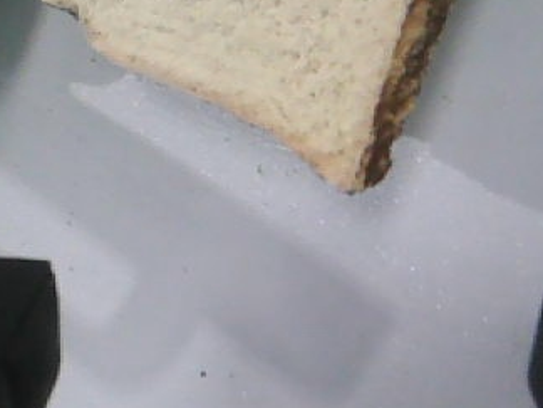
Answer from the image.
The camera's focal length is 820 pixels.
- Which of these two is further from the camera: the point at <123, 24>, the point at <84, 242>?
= point at <84, 242>
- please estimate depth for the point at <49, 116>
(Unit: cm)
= 29.3
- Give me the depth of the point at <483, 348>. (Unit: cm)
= 20.0
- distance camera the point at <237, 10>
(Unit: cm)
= 19.6
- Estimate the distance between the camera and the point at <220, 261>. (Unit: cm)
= 24.8
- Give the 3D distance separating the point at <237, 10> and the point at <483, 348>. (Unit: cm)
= 10.1
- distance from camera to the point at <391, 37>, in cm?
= 17.2
